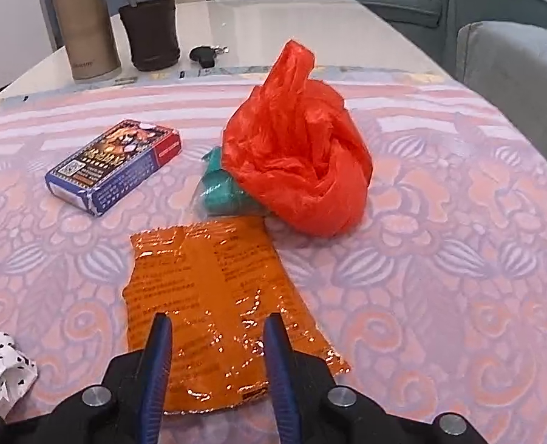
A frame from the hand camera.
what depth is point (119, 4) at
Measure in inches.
72.6 in
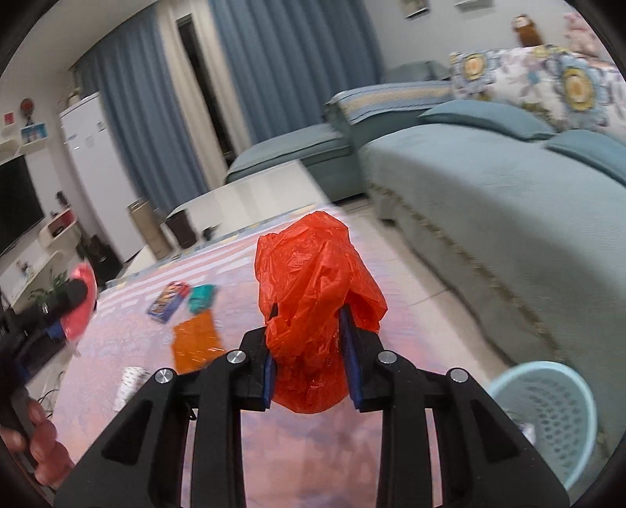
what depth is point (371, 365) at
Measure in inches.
3.0 in
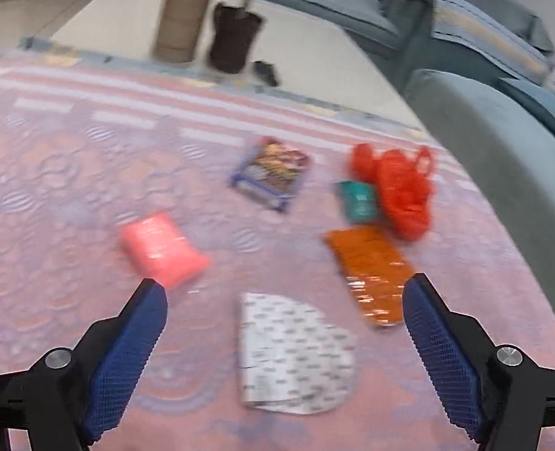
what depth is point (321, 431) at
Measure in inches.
8.6 in
